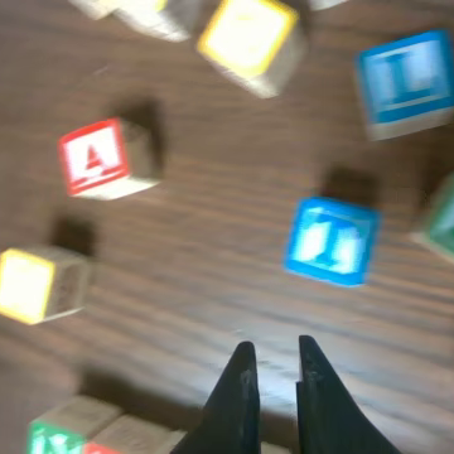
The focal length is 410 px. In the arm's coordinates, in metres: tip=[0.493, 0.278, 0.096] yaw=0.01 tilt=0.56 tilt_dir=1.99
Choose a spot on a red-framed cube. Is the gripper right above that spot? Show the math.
Red-framed cube: pixel (105, 150)
Going straight down, the gripper lands at: (317, 315)
Error right in the picture: about -0.091 m
Error up in the picture: about 0.075 m
Picture right, in the arm's axes = (cos(yaw), sin(yaw)) = (cos(0.01), sin(0.01)) = (1.000, 0.010)
Picture up, in the arm's axes = (-sin(yaw), cos(yaw)) = (-0.010, 1.000)
Move = error right * picture right + error up * picture up = -0.091 * (1.000, 0.010) + 0.075 * (-0.010, 1.000) = (-0.092, 0.074) m
Goal = tip + move = (0.493, 0.278) + (-0.092, 0.074) = (0.401, 0.352) m
Distance to move = sqrt((-0.092)^2 + 0.074^2) = 0.118 m
Lined up (within 0.02 m)? 0.118 >= 0.02, so no
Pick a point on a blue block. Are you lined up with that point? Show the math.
Blue block: pixel (334, 231)
Going straight down, the gripper lands at: (317, 315)
Error right in the picture: about 0.011 m
Error up in the picture: about 0.038 m
Picture right, in the arm's axes = (cos(yaw), sin(yaw)) = (cos(0.01), sin(0.01)) = (1.000, 0.010)
Picture up, in the arm's axes = (-sin(yaw), cos(yaw)) = (-0.010, 1.000)
Move = error right * picture right + error up * picture up = 0.011 * (1.000, 0.010) + 0.038 * (-0.010, 1.000) = (0.011, 0.038) m
Goal = tip + move = (0.493, 0.278) + (0.011, 0.038) = (0.504, 0.316) m
Distance to move = sqrt(0.011^2 + 0.038^2) = 0.040 m
Lined up (within 0.02 m)? 0.040 >= 0.02, so no
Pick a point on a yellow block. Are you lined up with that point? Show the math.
Yellow block: pixel (25, 271)
Going straight down, the gripper lands at: (317, 315)
Error right in the picture: about -0.136 m
Error up in the picture: about 0.019 m
Picture right, in the arm's axes = (cos(yaw), sin(yaw)) = (cos(0.01), sin(0.01)) = (1.000, 0.010)
Picture up, in the arm's axes = (-sin(yaw), cos(yaw)) = (-0.010, 1.000)
Move = error right * picture right + error up * picture up = -0.136 * (1.000, 0.010) + 0.019 * (-0.010, 1.000) = (-0.136, 0.018) m
Goal = tip + move = (0.493, 0.278) + (-0.136, 0.018) = (0.357, 0.296) m
Distance to move = sqrt((-0.136)^2 + 0.018^2) = 0.137 m
Lined up (within 0.02 m)? 0.137 >= 0.02, so no
